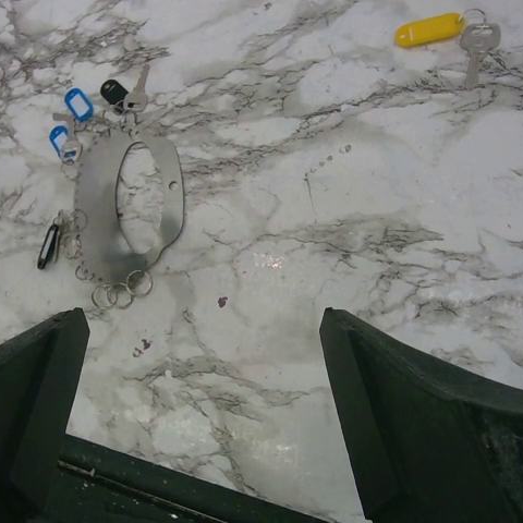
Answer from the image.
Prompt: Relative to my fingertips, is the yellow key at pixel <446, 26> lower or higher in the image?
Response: higher

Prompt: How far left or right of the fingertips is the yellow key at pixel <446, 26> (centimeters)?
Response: right 18.3 cm

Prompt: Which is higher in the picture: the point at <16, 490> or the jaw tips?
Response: the jaw tips

